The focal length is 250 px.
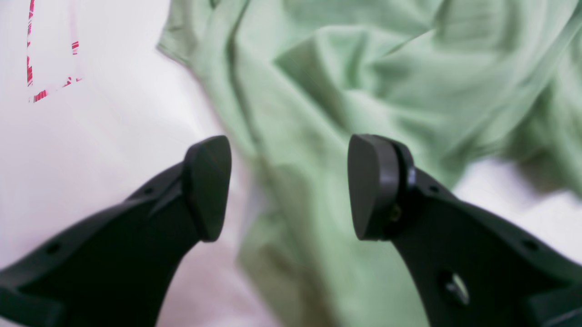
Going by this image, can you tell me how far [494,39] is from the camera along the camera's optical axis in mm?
162

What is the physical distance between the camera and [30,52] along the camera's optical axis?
0.925 feet

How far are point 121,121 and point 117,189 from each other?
0.066 m

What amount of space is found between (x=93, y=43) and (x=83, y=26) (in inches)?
1.11

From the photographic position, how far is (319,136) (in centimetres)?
18.6

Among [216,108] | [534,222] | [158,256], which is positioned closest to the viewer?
[158,256]

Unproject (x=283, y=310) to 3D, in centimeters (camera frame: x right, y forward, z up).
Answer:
(-0.9, 18.4, -10.8)

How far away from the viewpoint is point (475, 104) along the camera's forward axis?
0.533 feet

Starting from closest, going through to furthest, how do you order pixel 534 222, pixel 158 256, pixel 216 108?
pixel 158 256, pixel 534 222, pixel 216 108

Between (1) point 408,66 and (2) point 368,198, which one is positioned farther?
(1) point 408,66

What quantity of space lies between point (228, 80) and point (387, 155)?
0.171 m

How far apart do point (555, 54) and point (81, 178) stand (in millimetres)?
402

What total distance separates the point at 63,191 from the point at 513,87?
1.313 ft

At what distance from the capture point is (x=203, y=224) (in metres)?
0.086

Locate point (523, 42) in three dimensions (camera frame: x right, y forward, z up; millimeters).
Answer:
(146, 155, 79)

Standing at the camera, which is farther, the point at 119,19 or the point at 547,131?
the point at 119,19

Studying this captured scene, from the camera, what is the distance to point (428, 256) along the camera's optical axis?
0.074 metres

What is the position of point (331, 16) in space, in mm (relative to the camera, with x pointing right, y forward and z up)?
(27, 191, 117)

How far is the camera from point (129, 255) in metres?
0.063

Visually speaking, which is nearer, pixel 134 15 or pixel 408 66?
pixel 408 66

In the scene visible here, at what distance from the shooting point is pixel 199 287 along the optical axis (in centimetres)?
20.6

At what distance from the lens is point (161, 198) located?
0.074 metres

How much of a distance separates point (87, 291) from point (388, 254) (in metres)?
0.161
